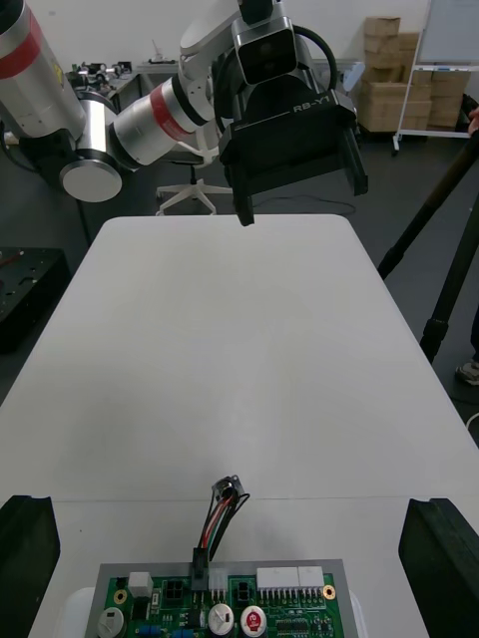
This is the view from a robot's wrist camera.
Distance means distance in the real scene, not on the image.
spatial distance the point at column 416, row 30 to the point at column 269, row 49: 4789 mm
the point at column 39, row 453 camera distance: 566 mm
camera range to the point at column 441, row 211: 2940 mm
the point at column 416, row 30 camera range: 3833 mm
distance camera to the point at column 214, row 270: 956 mm
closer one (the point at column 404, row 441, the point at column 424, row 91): the point at column 404, row 441
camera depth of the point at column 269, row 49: 280 mm
